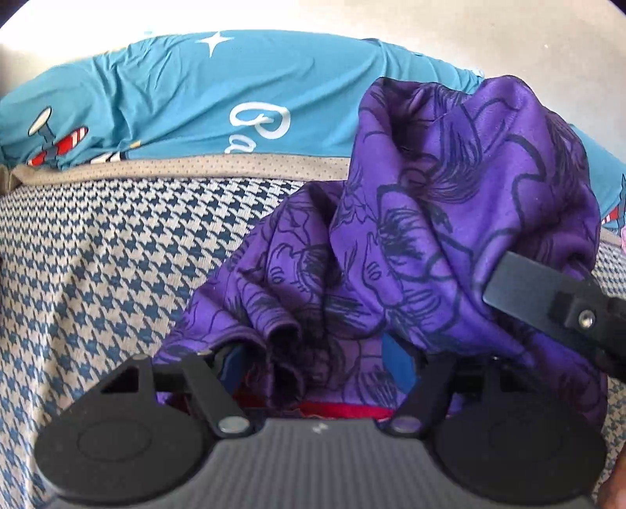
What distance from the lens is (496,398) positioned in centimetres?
6.1

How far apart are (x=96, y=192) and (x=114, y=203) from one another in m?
0.051

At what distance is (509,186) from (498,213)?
0.45 inches

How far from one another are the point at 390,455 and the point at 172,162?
37.5 centimetres

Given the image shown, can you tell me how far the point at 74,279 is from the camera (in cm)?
20.7

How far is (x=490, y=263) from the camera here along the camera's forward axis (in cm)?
7.8

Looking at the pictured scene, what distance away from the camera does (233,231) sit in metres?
0.272

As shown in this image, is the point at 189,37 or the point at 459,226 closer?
the point at 459,226

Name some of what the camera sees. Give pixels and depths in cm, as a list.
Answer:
- houndstooth cover (117,251): 23.8 cm
- purple garment (450,219): 9.0 cm
- teal sheet (176,98): 29.1 cm

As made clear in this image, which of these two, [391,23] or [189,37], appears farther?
[391,23]

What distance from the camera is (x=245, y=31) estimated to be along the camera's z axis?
0.882ft

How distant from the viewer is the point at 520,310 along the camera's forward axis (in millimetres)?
69

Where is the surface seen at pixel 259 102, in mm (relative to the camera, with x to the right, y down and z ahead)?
(-73, -203, 307)

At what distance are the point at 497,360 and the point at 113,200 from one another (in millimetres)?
385

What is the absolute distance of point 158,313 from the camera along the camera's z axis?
0.691 feet

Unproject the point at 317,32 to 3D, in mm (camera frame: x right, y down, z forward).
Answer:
(-4, -337, 313)

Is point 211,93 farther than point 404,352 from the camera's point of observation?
Yes

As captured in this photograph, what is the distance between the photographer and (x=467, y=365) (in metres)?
0.084
